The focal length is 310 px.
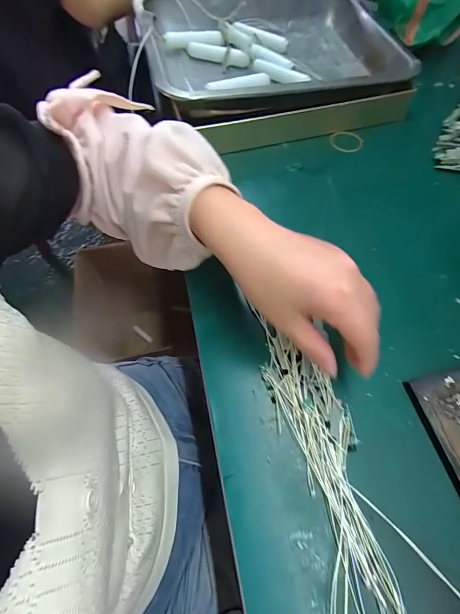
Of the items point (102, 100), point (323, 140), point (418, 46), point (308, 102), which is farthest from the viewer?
point (418, 46)

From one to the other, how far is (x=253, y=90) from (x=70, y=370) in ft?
1.19

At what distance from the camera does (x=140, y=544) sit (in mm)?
307

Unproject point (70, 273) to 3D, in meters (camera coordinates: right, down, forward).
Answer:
(-0.637, -0.132, 1.285)

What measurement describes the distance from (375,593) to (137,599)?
0.23 m

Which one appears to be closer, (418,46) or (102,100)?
(102,100)

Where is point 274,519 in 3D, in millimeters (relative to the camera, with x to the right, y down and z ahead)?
(35, 163, 238)

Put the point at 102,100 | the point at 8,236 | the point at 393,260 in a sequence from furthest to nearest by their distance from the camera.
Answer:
1. the point at 393,260
2. the point at 102,100
3. the point at 8,236

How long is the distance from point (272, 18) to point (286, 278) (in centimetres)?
53.2

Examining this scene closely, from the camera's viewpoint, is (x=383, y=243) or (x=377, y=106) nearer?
(x=383, y=243)

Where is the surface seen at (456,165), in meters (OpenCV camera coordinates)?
(0.293, -0.182, 0.392)

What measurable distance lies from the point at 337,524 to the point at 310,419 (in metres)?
0.07

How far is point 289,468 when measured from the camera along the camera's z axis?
25.4 centimetres

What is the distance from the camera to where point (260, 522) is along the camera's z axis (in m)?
0.24

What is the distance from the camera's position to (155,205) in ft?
0.81

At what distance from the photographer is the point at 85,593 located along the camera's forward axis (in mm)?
206

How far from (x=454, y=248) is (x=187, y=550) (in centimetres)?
46.2

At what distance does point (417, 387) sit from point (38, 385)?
30.0cm

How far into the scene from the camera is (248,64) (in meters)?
0.45

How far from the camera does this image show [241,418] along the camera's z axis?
0.27m

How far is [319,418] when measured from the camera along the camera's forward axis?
0.854 ft

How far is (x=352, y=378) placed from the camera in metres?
0.29

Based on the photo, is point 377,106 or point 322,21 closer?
point 377,106
